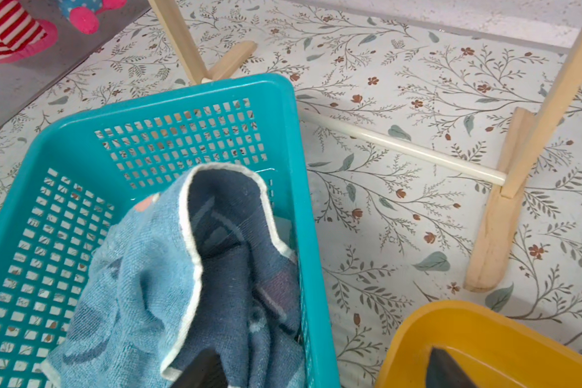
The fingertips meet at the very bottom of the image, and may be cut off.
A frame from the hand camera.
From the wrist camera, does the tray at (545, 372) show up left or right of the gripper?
right
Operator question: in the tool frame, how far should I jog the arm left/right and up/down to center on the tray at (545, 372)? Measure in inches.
right by 6.2, down by 5.3
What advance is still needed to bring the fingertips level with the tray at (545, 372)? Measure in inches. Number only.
3.7
